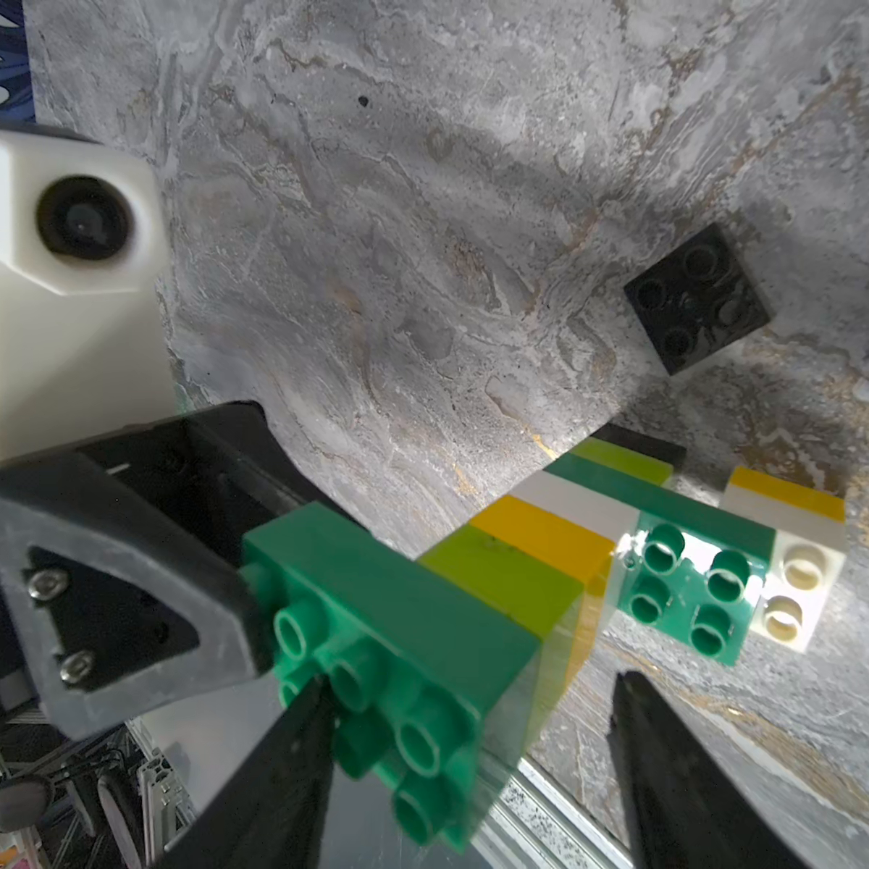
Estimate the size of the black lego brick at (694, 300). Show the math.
Actual span ≈ 3.1 cm
Edges: (669, 254), (721, 348)
Span in the image = √((721 - 669)² + (348 - 254)²) = 107 px
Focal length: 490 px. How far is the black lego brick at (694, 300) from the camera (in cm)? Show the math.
Depth = focal length × actual span / span in the image = 490 × 3.1 / 107 = 14.2 cm
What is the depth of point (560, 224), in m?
0.186
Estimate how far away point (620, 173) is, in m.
0.169
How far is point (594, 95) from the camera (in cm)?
16.9
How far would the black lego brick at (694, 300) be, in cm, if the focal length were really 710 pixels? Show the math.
Depth = focal length × actual span / span in the image = 710 × 3.1 / 107 = 20.6 cm
